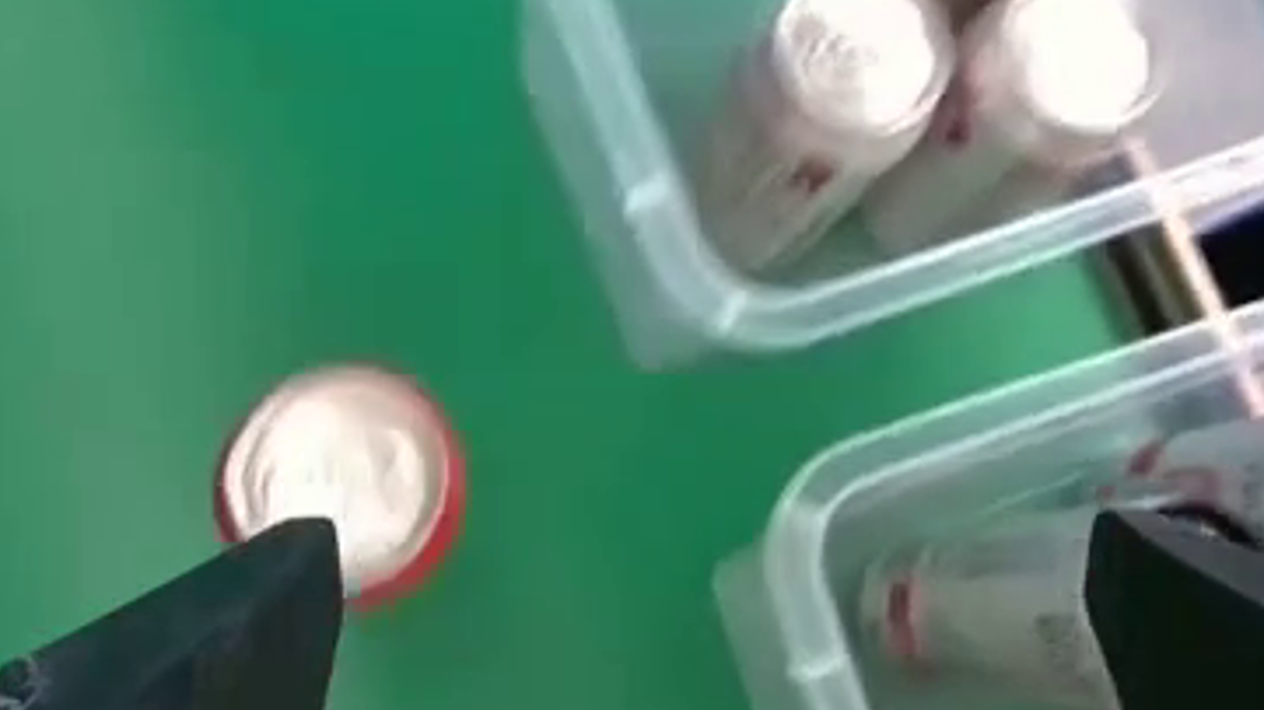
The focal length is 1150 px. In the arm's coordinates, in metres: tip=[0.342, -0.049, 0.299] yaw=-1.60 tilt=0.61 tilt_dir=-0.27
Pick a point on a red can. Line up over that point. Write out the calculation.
Red can: pixel (337, 470)
Spot straight below the gripper: (527, 633)
Gap right in the picture ~ -0.057 m
Gap up in the picture ~ 0.038 m
Picture right, in the arm's axes = (cos(yaw), sin(yaw)) = (cos(-1.60), sin(-1.60)) = (-0.029, -1.000)
Picture up, in the arm's axes = (-sin(yaw), cos(yaw)) = (1.000, -0.029)
Move = gap right * picture right + gap up * picture up = -0.057 * (-0.029, -1.000) + 0.038 * (1.000, -0.029) = (0.040, 0.056) m
Goal = tip + move = (0.342, -0.049) + (0.040, 0.056) = (0.382, 0.007) m
Distance to move = sqrt(0.040**2 + 0.056**2) = 0.069 m
Lined up before the move (within 0.02 m)? 0.069 >= 0.02, so no
